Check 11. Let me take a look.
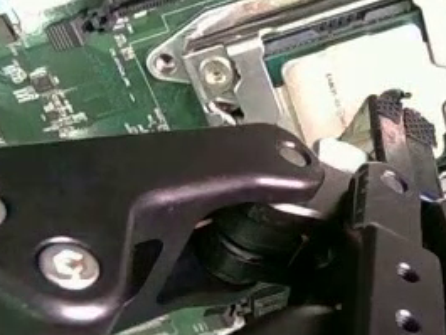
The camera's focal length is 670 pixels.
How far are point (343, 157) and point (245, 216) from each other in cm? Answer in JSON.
{"value_cm": 2.9}

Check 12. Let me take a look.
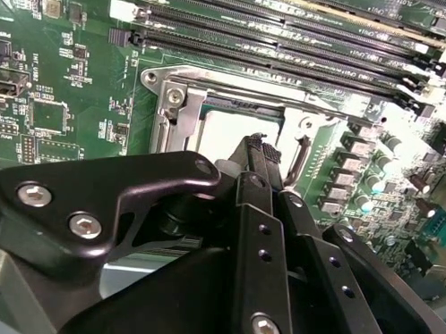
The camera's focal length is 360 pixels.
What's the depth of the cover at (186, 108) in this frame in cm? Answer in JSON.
{"value_cm": 17.0}

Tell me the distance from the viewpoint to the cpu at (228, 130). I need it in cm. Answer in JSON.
{"value_cm": 17.9}

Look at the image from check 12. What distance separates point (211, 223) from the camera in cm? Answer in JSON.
{"value_cm": 11.1}

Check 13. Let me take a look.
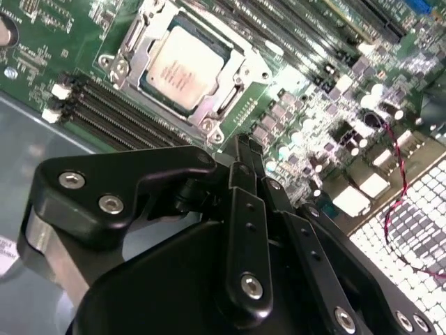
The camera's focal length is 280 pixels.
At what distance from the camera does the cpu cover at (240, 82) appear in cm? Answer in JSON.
{"value_cm": 18.7}

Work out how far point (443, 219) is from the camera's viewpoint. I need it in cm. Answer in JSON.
{"value_cm": 15.4}

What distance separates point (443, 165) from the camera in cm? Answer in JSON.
{"value_cm": 17.0}

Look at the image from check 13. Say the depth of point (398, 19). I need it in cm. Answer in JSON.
{"value_cm": 17.0}

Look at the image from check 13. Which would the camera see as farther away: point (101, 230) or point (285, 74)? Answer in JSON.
{"value": "point (285, 74)"}

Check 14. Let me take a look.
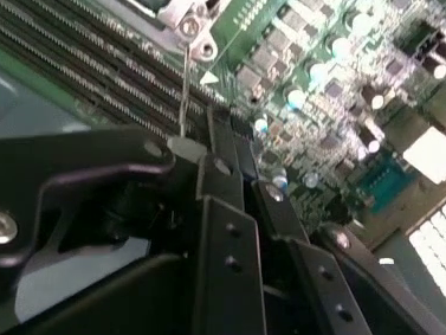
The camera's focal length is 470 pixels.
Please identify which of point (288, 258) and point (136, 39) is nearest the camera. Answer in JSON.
{"value": "point (288, 258)"}

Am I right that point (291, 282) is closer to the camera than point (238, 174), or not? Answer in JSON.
{"value": true}

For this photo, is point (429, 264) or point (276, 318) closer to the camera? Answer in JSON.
{"value": "point (276, 318)"}

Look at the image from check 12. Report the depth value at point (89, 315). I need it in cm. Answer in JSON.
{"value_cm": 6.3}

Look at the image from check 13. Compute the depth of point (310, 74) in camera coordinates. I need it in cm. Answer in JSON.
{"value_cm": 18.4}

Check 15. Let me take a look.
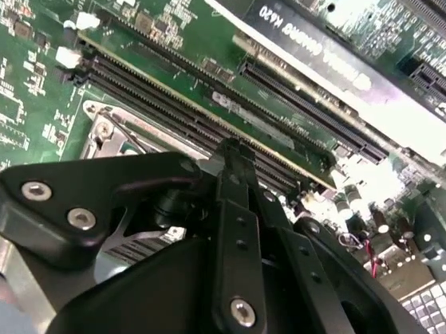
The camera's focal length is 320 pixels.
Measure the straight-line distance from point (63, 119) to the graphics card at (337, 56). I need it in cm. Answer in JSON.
{"value_cm": 15.8}

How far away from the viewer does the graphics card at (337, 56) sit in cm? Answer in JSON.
{"value_cm": 8.5}

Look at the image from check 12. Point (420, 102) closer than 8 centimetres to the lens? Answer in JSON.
{"value": false}

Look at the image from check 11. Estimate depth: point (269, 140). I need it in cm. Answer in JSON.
{"value_cm": 11.6}

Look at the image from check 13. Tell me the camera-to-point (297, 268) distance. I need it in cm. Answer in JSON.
{"value_cm": 8.1}

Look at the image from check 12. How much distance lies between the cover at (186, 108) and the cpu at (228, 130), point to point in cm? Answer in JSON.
{"value_cm": 2.4}

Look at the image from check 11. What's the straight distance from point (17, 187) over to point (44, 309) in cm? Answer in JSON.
{"value_cm": 1.8}

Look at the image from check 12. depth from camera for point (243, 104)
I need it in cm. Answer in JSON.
{"value_cm": 17.8}

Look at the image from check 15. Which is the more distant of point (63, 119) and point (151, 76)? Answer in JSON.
{"value": "point (63, 119)"}

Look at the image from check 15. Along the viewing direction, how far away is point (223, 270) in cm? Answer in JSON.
{"value_cm": 7.3}

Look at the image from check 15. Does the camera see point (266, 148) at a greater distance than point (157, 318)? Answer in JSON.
{"value": true}

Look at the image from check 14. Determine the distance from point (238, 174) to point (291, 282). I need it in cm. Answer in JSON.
{"value_cm": 3.7}

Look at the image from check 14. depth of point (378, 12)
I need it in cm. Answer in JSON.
{"value_cm": 20.5}

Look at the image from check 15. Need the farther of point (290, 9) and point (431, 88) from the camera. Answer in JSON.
{"value": "point (431, 88)"}

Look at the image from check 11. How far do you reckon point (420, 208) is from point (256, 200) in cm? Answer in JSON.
{"value_cm": 3.3}

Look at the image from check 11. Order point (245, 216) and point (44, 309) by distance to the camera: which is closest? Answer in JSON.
{"value": "point (44, 309)"}

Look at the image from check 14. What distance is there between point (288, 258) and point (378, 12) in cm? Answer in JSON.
{"value_cm": 14.5}

